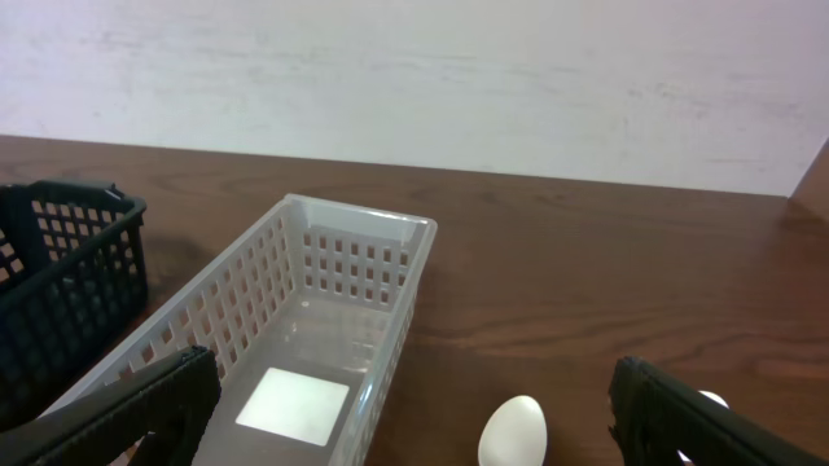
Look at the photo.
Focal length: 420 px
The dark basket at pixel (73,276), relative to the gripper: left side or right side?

left

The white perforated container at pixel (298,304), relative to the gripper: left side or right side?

left

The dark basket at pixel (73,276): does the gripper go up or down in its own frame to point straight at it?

down

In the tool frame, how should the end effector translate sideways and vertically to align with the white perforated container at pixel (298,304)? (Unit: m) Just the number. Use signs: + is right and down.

-0.096, 0.133

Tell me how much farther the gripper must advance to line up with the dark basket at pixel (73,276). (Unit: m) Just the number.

0.160

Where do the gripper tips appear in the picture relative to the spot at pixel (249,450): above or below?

above

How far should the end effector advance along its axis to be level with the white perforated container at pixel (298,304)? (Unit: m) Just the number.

0.224

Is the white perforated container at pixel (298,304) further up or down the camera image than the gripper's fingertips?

up

